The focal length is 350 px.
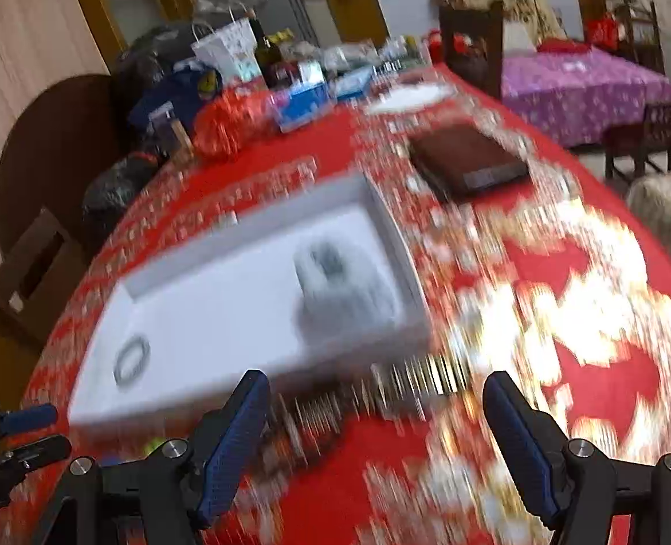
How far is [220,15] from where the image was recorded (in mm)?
1494

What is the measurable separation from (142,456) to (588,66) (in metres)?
2.488

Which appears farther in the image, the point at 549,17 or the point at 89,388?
the point at 549,17

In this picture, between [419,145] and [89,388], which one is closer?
[89,388]

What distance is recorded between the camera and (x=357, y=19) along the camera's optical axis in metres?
2.171

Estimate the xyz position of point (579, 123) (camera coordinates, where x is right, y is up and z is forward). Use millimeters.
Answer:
(1228, 791, 1388)

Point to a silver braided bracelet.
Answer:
[132, 361]

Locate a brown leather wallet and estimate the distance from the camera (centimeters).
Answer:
(469, 159), 33.0 centimeters

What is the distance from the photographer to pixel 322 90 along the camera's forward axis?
69.3 cm

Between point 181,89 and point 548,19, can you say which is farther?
point 548,19

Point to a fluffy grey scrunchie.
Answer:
(345,279)

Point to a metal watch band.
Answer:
(368, 394)

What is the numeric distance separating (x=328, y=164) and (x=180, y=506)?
18.82 inches

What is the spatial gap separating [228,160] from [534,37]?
2786 millimetres

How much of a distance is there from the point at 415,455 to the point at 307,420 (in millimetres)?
72

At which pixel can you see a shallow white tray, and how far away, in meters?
[185, 274], 0.403 meters

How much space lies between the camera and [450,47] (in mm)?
821

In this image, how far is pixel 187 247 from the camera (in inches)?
15.25

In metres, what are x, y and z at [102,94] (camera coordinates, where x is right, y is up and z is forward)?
(-1.063, 0.792, 1.183)

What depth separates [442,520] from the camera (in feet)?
0.445

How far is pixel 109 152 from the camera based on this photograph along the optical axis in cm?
121.6

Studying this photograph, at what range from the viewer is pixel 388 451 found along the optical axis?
174 millimetres
